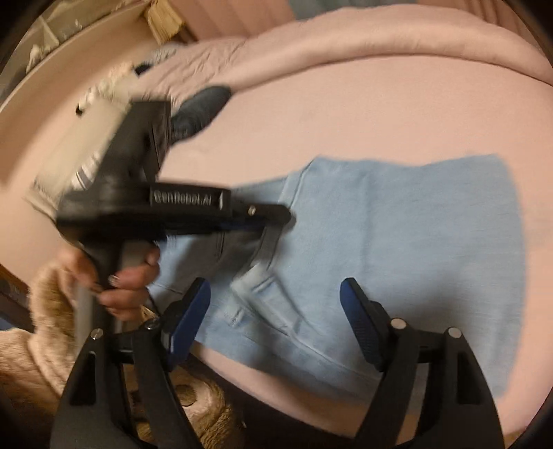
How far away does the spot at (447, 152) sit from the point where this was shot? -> About 169 mm from the camera.
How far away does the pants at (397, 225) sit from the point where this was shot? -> About 161 mm from the camera.
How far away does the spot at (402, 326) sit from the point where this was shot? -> About 72 mm from the camera.
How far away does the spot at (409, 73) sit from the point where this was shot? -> About 270 mm from the camera.
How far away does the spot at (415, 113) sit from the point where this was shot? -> About 218 mm from the camera.
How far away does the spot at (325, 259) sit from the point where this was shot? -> About 183 mm from the camera.
